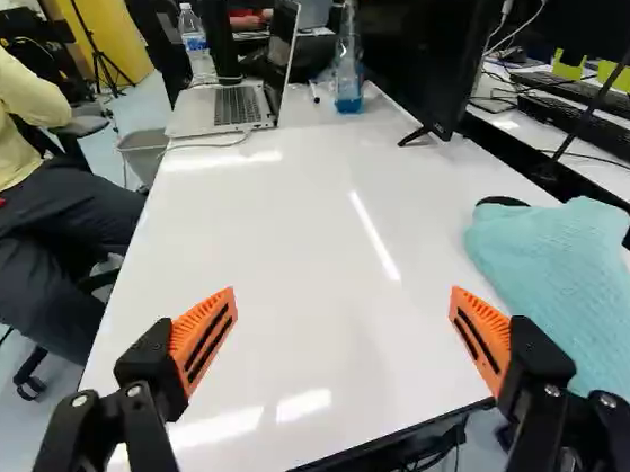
<question>distance from camera to point (522, 204)? A rough figure will do. Tell me briefly.</question>
<answer>About 0.37 meters.</answer>
<question>Estimate the distance that separates point (522, 204) and point (425, 364). A rough figure will do. Tell me briefly.</question>
<answer>About 0.30 meters apart.</answer>
<question>Guess how far point (131, 406) is from the lens. A rough figure will do. Answer in a sentence.</question>
<answer>I'd estimate 0.10 meters.</answer>
<question>hey which is further back, point (599, 399) or point (609, 125)
Answer in a sentence.</question>
<answer>It would be point (609, 125).</answer>
<question>What distance separates point (147, 122) from the camera? A rough figure will do. Tell me briefly.</question>
<answer>2.81 meters from the camera.</answer>
<question>is point (425, 364) more distant from the lens than point (445, 274)
Reply YES or NO.</question>
<answer>NO</answer>
